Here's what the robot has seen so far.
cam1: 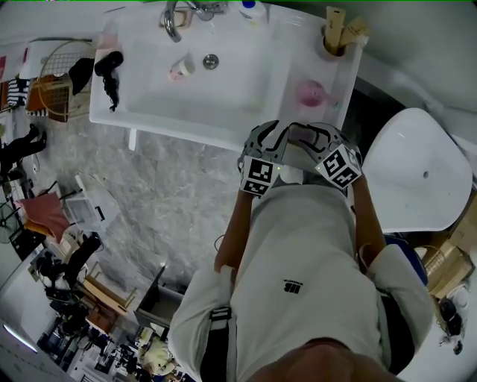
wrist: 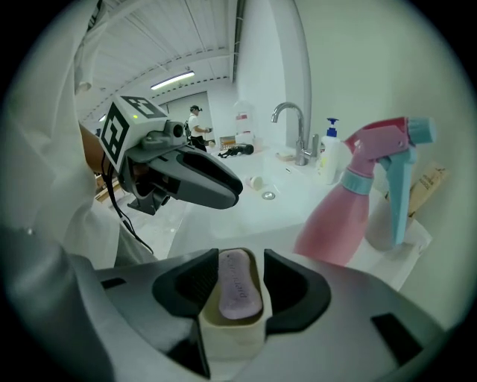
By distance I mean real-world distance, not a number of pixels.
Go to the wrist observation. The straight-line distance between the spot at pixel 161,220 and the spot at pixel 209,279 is 170.1cm.
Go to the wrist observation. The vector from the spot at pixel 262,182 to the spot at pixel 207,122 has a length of 457.0cm.
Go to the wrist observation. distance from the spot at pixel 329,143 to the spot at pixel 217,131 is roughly 461.6cm
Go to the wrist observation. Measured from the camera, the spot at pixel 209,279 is 8.1cm away.
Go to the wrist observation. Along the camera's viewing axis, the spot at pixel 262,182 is 61.6cm out.
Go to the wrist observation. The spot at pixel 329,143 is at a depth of 25.9cm.
